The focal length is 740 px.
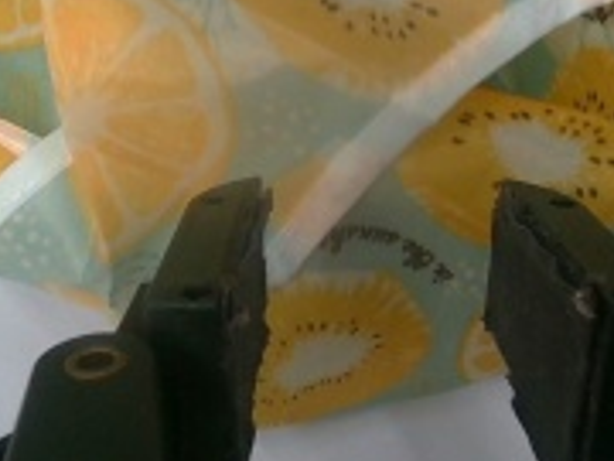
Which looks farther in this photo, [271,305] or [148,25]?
[271,305]

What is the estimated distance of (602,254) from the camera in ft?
0.271

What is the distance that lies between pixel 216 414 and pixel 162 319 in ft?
0.039

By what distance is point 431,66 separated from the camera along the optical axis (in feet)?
0.406

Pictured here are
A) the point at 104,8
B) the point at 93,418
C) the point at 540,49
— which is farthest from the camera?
the point at 540,49

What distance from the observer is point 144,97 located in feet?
0.393

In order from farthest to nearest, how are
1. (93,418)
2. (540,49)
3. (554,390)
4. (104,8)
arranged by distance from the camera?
1. (540,49)
2. (104,8)
3. (554,390)
4. (93,418)

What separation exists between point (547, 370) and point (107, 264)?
0.267 feet

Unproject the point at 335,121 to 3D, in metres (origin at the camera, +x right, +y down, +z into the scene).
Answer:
(0.005, -0.018, 0.125)

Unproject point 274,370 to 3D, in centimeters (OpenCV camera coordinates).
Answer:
(-0.7, 2.8, 15.2)

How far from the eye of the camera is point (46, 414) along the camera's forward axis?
6.3cm

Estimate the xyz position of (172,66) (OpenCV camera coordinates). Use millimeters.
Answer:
(-22, -26, 118)

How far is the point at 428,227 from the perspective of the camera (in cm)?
13.7

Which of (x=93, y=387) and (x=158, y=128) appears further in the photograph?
(x=158, y=128)

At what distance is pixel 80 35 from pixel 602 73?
94 millimetres

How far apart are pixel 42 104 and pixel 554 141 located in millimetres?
99

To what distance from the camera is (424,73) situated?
0.123 meters

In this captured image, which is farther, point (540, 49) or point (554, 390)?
point (540, 49)

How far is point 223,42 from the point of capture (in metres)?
0.118

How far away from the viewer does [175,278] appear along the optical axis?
0.257 ft

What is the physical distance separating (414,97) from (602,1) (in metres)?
0.039

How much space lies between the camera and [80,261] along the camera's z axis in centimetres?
13.6

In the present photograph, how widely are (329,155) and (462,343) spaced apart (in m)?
0.059
